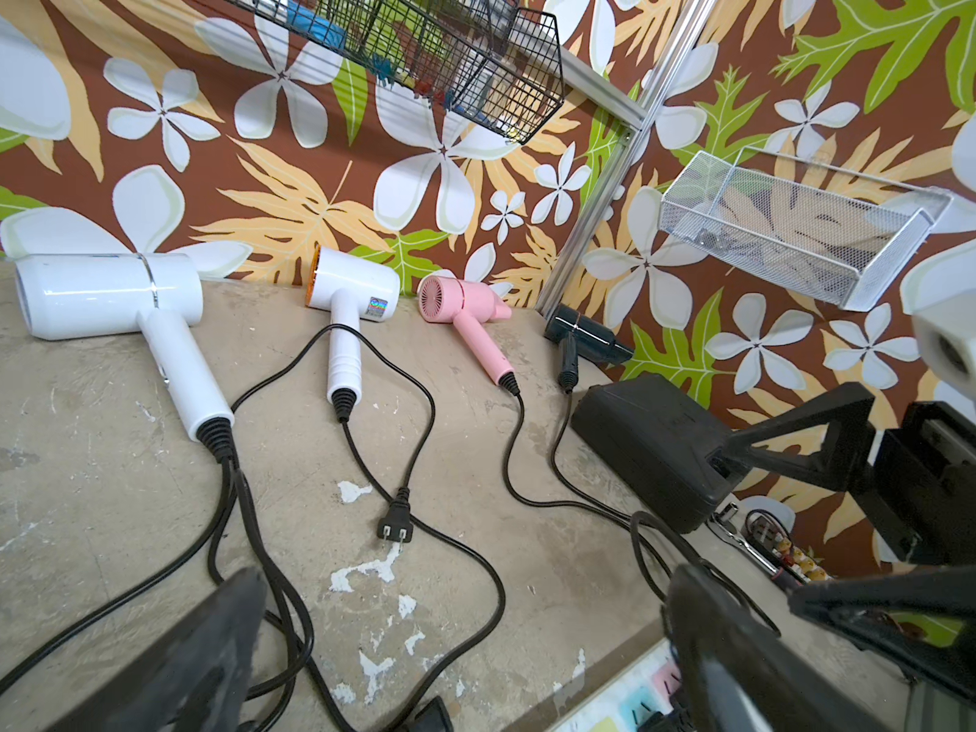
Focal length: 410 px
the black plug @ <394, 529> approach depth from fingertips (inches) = 7
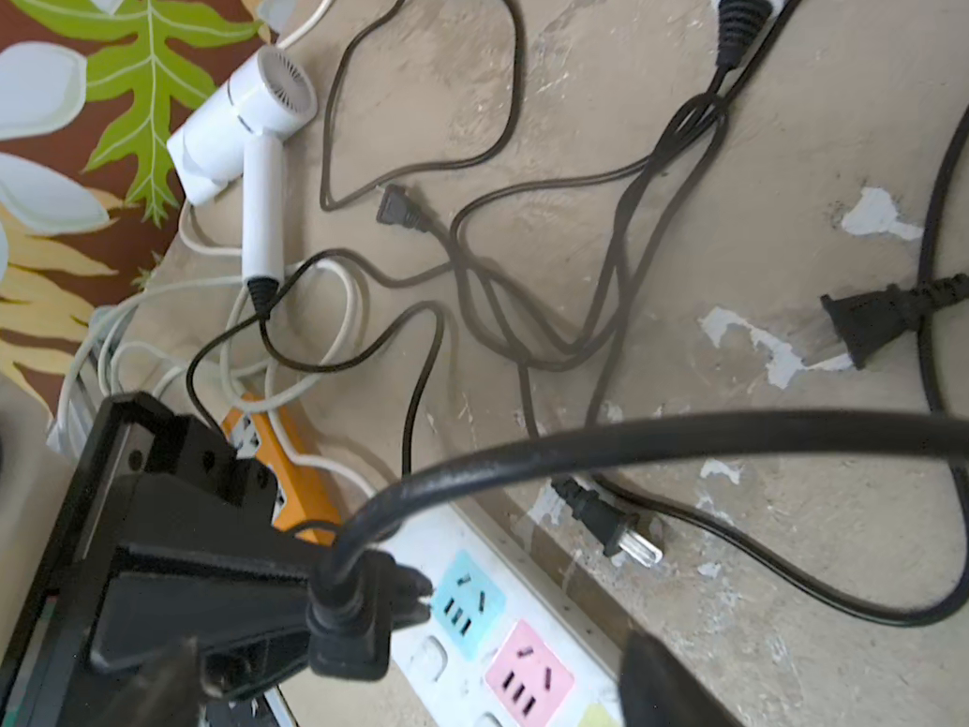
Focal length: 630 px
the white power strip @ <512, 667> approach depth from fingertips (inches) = 5
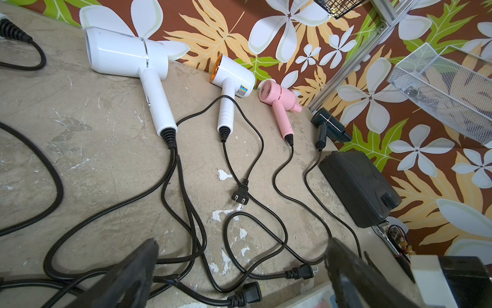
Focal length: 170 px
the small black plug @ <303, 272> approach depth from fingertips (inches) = 4
